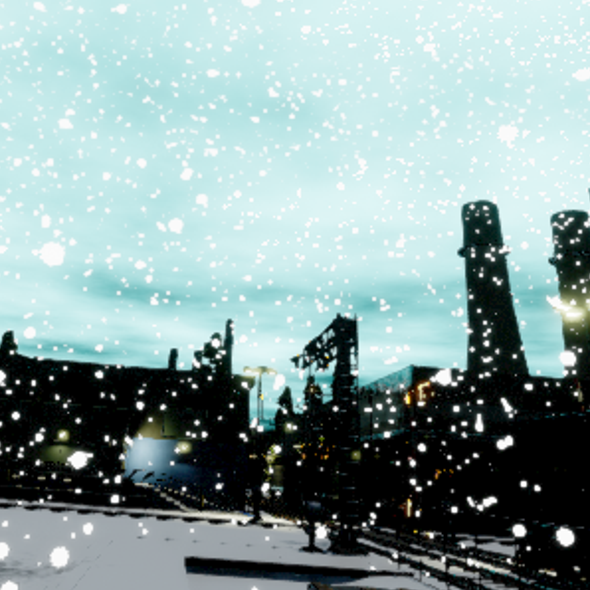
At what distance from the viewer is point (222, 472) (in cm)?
5672

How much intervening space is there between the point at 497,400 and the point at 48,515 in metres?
32.5

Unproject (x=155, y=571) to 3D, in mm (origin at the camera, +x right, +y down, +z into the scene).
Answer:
(-3840, 7063, 17812)

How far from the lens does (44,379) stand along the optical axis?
55.2 metres

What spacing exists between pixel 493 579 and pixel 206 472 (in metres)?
36.5

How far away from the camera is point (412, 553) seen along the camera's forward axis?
3000cm

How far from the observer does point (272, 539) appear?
112 feet

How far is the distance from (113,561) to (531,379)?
4008cm

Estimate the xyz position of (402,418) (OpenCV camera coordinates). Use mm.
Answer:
(7771, 8931, 52533)

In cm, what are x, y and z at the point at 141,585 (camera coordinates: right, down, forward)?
(-366, 646, 1550)

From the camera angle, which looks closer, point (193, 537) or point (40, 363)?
point (193, 537)

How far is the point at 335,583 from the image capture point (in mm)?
22625

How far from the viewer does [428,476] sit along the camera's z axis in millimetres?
45832

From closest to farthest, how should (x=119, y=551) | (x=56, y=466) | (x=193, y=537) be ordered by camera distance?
(x=119, y=551)
(x=193, y=537)
(x=56, y=466)

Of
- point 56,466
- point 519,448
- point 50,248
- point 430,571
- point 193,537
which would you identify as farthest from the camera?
point 56,466

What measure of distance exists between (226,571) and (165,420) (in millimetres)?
35187

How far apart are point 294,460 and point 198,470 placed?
45.8ft

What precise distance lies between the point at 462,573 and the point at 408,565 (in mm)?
1858

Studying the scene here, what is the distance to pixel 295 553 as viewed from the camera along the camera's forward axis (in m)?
25.6

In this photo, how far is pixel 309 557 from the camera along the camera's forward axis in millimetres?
24673

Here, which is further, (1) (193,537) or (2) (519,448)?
(1) (193,537)

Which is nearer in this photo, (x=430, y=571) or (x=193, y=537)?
(x=430, y=571)

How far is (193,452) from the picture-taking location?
56.6 metres
